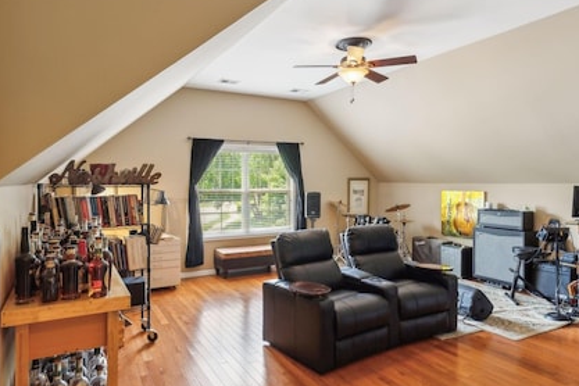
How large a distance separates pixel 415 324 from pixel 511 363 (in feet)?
2.54

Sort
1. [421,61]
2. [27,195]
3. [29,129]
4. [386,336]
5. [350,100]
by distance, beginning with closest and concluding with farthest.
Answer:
[29,129] → [27,195] → [386,336] → [421,61] → [350,100]

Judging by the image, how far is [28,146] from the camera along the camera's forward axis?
1.47 m

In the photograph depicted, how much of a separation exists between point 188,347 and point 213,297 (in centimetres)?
154

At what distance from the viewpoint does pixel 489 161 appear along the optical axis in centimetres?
572

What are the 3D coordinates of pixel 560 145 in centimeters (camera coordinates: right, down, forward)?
(323, -58, 477)

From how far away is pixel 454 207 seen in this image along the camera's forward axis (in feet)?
21.7

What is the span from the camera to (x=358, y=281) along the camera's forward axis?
3.66 m

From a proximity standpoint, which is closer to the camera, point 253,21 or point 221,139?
point 253,21

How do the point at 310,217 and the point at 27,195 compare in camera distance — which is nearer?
the point at 27,195

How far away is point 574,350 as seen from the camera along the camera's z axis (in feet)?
11.8

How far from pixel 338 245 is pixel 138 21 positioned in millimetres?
6288

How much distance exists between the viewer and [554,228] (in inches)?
196

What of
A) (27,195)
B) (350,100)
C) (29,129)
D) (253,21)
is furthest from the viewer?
(350,100)

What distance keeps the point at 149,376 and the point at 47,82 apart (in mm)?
2391

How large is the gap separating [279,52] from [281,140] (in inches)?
103

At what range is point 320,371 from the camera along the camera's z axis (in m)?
3.04

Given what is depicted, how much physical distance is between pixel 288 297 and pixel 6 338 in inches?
80.1

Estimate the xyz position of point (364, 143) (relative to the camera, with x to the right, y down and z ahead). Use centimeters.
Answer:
(135, -90, 711)

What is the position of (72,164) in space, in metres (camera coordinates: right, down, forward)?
(-2.11, -0.28, 3.68)

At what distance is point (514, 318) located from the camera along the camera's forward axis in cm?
436

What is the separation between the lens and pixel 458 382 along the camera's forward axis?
9.76 feet

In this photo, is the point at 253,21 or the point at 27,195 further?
the point at 27,195
